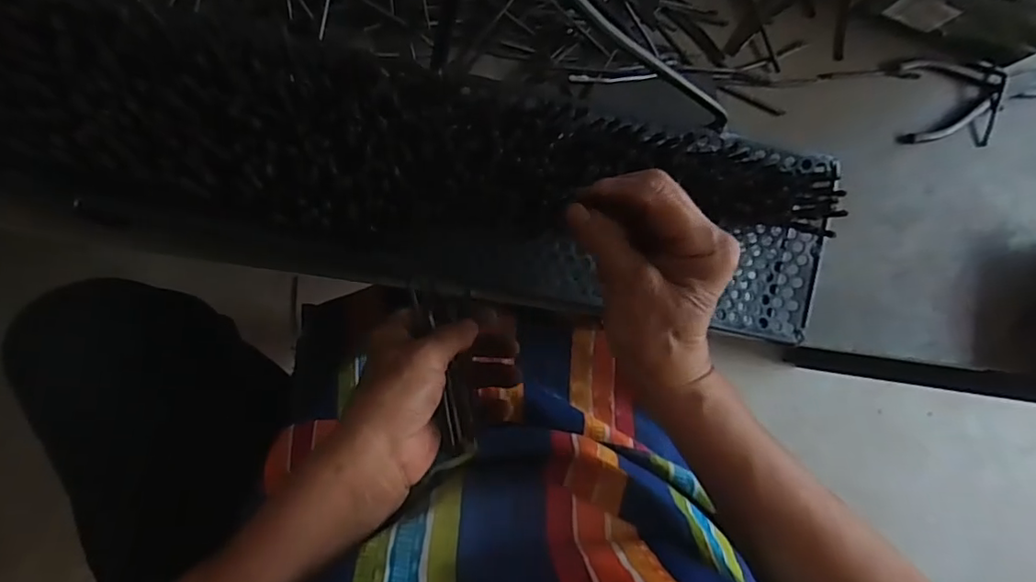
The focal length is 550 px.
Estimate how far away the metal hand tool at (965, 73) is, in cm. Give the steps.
Opposite edges: (893, 70), (1004, 71)
Actual size across the line of sight ≈ 10.5 cm
Size in the image = √((1004 − 893)² + (71 − 70)²) = 111 px
Distance from the camera = focal length × actual size ÷ size in the image = 550 × 10.5 ÷ 111 = 52.0 cm
